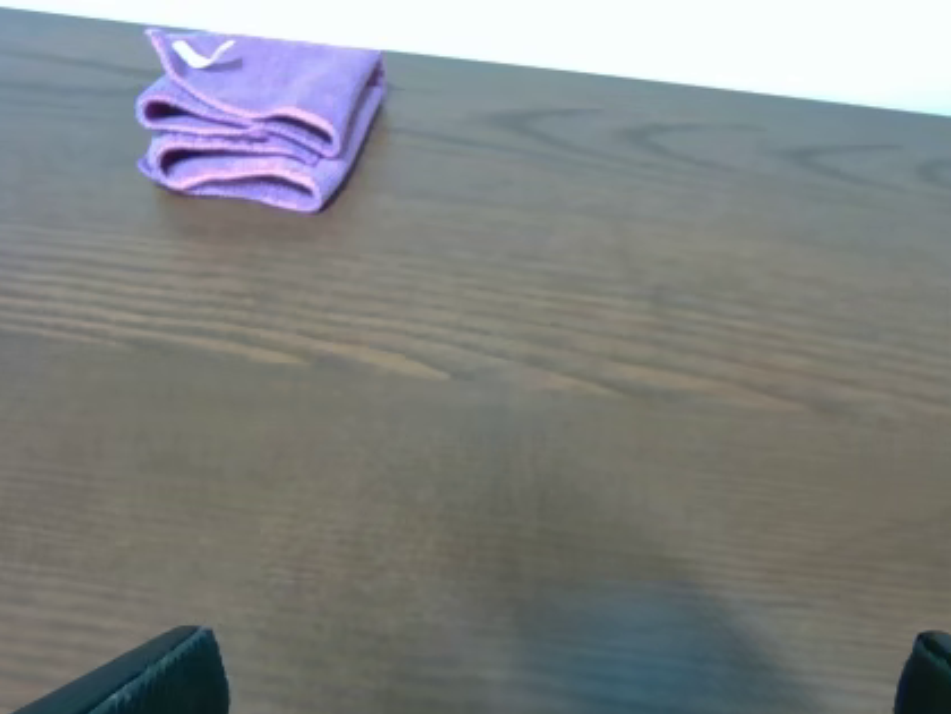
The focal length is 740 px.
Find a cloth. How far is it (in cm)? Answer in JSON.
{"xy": [256, 112], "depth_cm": 38.5}
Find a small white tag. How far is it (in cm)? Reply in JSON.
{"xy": [184, 53], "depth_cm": 43.0}
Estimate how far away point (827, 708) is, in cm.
23.4
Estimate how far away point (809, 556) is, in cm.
27.5
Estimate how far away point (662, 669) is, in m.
0.238
